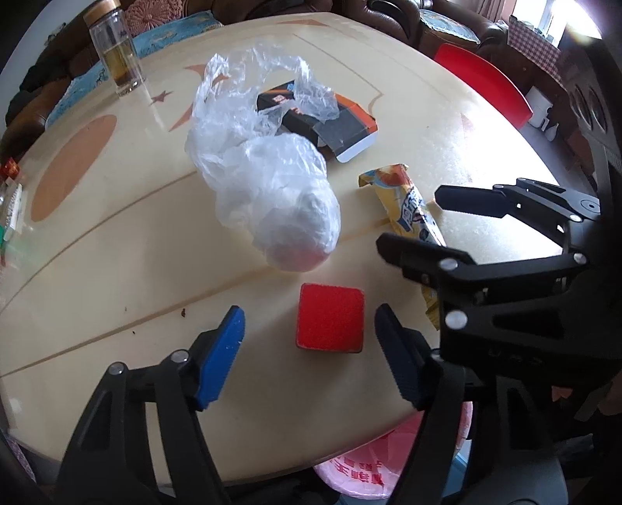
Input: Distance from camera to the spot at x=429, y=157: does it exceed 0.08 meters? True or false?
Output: true
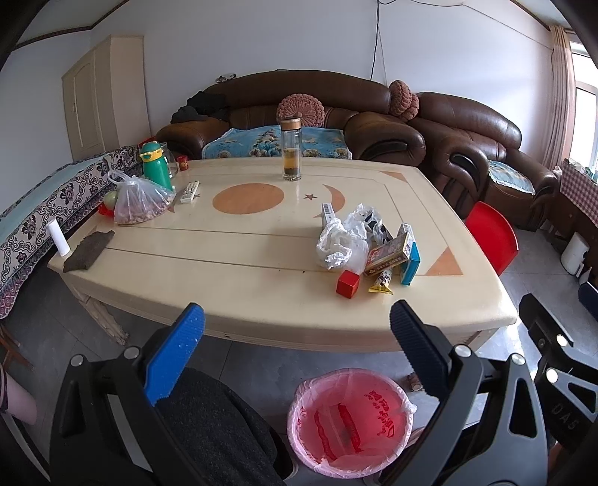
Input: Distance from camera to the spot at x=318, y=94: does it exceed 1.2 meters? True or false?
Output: true
